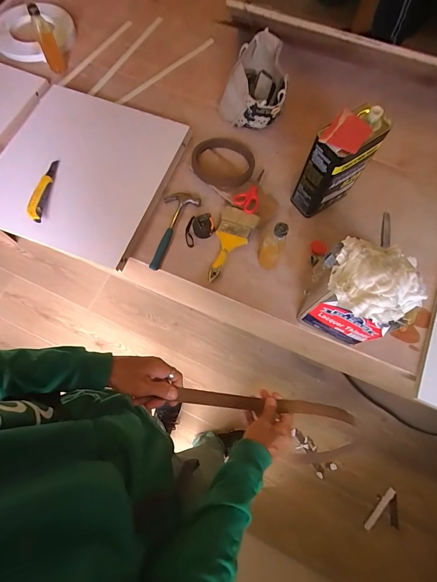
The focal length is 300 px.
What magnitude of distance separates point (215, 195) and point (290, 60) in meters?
0.68

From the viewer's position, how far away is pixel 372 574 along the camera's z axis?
110.6 cm

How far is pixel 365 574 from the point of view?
110.6 cm

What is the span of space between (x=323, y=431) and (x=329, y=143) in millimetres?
1121

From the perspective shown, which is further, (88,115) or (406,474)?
(406,474)

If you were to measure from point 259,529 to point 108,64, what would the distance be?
1.89 meters

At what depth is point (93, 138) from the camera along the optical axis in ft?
3.64

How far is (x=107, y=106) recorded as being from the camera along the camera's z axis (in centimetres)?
100.5

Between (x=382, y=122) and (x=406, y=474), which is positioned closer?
(x=382, y=122)

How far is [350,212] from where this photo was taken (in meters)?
0.88

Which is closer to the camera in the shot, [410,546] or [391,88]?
[391,88]

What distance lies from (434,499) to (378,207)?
116.7cm

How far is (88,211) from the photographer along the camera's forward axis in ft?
4.21

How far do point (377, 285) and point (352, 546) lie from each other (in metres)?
1.19

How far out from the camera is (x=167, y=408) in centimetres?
126.8

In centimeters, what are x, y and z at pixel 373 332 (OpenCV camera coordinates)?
(32.2, 8.6, 62.5)

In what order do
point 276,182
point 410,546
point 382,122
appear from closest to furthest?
point 382,122
point 276,182
point 410,546

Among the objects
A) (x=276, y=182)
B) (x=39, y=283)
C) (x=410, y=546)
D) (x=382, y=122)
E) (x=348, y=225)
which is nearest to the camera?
(x=382, y=122)

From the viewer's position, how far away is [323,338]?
799 millimetres

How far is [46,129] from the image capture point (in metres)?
1.06

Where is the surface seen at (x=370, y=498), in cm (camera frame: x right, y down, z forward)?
(60.5, 82.8, 120.2)

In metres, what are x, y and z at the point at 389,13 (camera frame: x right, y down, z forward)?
(0.734, -1.190, 1.291)

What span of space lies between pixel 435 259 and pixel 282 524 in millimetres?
1135
